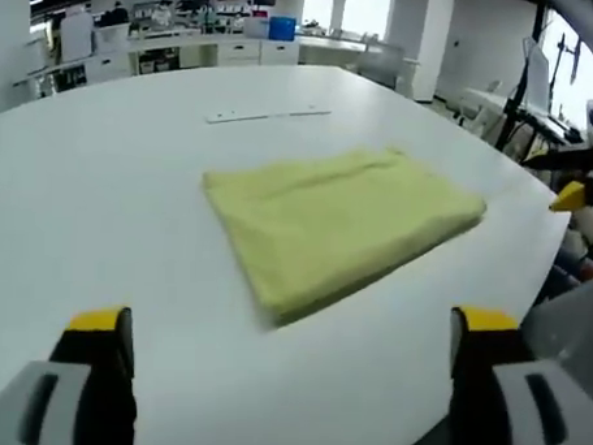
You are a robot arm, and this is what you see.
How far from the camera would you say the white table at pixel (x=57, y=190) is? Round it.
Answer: It's about 29 centimeters away.
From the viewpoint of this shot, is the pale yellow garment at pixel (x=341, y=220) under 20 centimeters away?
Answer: No
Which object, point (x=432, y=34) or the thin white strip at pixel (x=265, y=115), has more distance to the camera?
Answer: Point (x=432, y=34) is more distant.
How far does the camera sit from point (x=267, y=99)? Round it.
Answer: About 66 centimeters from the camera.
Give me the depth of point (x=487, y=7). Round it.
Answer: Somewhere near 259 centimeters.
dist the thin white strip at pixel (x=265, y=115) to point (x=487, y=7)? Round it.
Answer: Close to 500 centimeters.
